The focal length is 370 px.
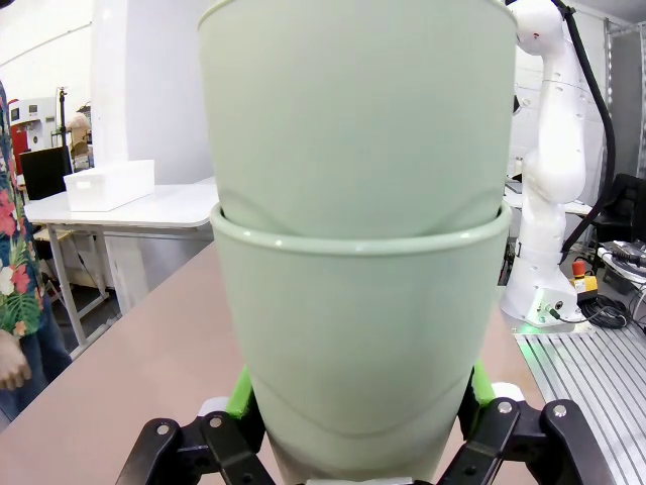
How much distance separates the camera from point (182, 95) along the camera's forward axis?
2204 mm

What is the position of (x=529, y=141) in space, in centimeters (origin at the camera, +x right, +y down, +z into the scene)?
(180.1, -93.4, 278.9)

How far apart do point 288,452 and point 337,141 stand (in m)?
0.093

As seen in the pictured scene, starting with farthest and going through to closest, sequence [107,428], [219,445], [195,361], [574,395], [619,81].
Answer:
[619,81] → [574,395] → [195,361] → [107,428] → [219,445]

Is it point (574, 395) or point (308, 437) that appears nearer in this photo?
point (308, 437)

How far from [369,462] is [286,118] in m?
0.094

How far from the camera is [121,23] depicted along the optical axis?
148.5cm

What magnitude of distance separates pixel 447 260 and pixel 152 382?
0.426m

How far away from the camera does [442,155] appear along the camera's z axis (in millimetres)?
63

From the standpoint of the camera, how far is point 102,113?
5.425 ft

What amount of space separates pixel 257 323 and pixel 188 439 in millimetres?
46

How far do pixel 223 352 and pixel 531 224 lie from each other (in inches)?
25.93

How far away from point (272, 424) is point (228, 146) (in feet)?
0.262

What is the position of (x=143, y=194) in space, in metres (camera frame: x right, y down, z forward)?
(-0.767, -0.229, 1.421)

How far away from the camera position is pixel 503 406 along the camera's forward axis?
0.092 m

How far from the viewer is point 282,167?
66 millimetres

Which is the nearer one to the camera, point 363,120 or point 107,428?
point 363,120

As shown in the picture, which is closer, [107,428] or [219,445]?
[219,445]

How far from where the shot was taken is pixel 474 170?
0.067 meters

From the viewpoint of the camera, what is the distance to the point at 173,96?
2.100 m

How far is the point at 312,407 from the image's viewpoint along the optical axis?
0.087 metres

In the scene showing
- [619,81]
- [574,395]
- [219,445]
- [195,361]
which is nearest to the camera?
[219,445]

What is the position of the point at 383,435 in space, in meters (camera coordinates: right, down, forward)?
(0.016, 0.050, 0.089)
